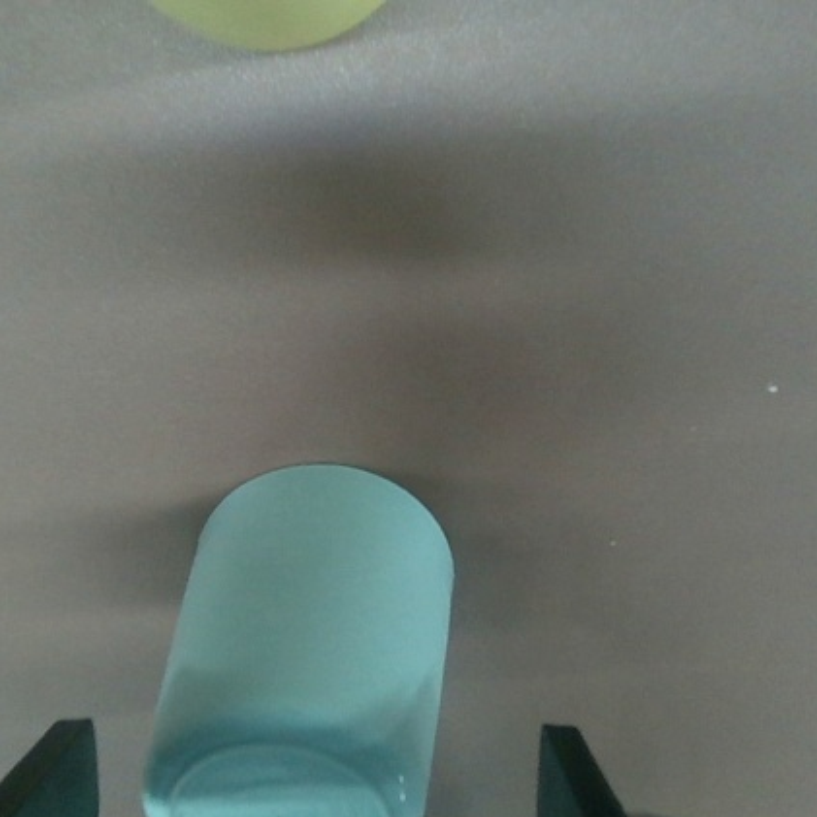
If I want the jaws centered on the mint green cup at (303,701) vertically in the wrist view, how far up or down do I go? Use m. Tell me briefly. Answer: Just 0.020 meters up.
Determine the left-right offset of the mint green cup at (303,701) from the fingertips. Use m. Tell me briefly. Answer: Just about 0.003 meters to the left.
